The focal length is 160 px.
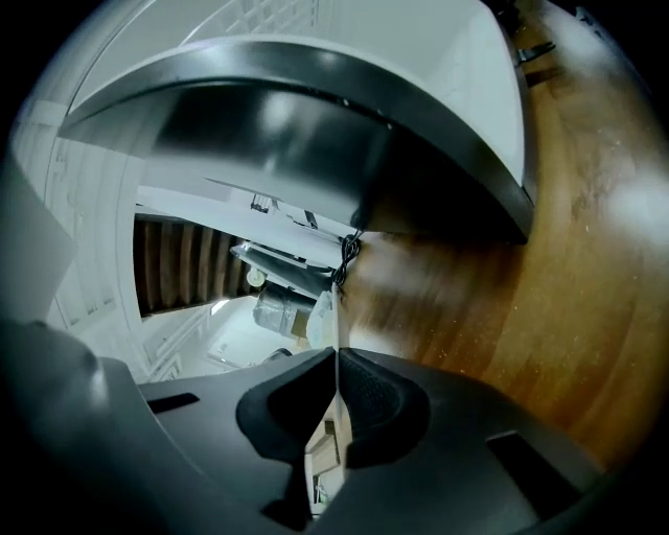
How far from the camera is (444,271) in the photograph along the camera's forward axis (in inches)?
5.73

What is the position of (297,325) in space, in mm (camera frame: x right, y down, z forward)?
(-488, 695, 1915)

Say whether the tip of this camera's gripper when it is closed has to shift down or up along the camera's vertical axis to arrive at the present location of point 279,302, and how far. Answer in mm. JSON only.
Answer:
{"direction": "down", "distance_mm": 440}

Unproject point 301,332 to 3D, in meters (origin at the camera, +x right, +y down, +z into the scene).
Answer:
(-0.433, 0.785, 1.897)

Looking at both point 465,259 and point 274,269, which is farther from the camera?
point 274,269

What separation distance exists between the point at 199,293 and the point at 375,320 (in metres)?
3.288

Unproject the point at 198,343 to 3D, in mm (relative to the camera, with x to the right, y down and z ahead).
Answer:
(-3344, 1760, 2899)

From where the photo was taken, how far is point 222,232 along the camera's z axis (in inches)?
92.48

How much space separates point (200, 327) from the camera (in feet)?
10.223

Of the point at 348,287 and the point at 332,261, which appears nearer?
the point at 348,287

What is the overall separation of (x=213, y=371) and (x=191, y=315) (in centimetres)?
132.9

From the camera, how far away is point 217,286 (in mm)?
2579

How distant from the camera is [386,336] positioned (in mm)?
204

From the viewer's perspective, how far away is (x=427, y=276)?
0.558 ft

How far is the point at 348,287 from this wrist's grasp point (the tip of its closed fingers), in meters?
0.362

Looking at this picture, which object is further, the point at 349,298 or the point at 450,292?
the point at 349,298

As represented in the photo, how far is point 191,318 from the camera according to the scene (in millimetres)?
2643

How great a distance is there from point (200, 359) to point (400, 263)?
14.558ft

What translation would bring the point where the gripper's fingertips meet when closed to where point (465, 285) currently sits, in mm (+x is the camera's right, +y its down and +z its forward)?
(121, -40, 9)

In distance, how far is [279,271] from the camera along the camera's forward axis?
45.08 inches

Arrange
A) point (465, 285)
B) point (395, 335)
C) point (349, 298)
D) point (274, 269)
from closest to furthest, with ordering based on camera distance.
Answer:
point (465, 285) < point (395, 335) < point (349, 298) < point (274, 269)

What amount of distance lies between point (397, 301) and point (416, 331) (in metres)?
0.061

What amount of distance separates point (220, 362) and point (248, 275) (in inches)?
131.72

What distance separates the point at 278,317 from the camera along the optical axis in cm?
231.8

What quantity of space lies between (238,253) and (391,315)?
109.1cm

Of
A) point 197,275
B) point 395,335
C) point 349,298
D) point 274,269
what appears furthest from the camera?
point 197,275

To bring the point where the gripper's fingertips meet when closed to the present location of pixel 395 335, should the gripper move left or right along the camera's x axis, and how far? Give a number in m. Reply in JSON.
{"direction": "right", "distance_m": 0.083}
